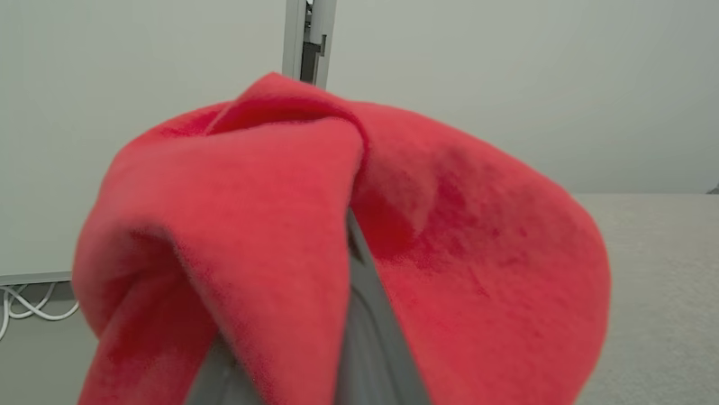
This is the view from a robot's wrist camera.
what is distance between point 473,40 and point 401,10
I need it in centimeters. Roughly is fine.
about 15cm

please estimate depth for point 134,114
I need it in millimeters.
about 638mm

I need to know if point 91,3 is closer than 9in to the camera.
nope

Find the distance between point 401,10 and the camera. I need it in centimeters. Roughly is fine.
about 69cm

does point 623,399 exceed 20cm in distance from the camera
yep

